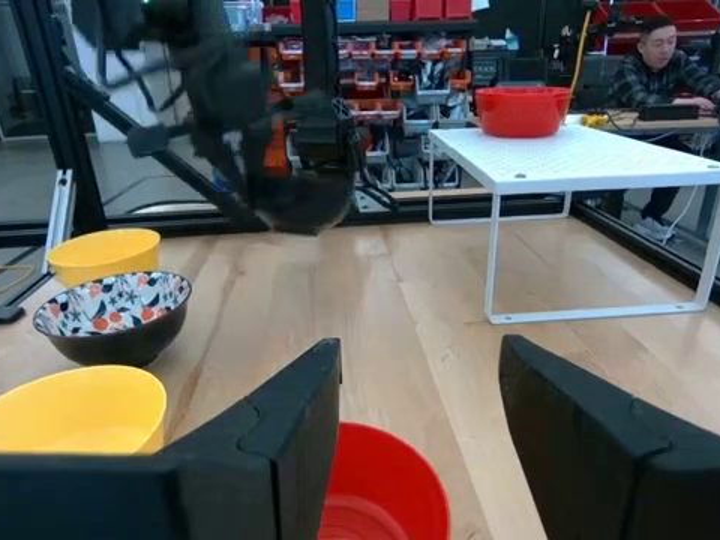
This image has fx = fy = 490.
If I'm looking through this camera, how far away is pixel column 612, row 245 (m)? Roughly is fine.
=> Maybe 0.63 m.
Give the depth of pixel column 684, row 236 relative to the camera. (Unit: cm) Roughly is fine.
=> The camera is 256 cm from pixel column 684, row 236.
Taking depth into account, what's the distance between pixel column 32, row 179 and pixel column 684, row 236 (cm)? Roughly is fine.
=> Best guess: 437 cm.
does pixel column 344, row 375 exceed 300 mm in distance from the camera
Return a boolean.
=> true
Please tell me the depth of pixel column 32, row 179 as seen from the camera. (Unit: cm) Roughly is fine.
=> Depth: 369 cm.
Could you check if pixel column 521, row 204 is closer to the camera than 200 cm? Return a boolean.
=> true
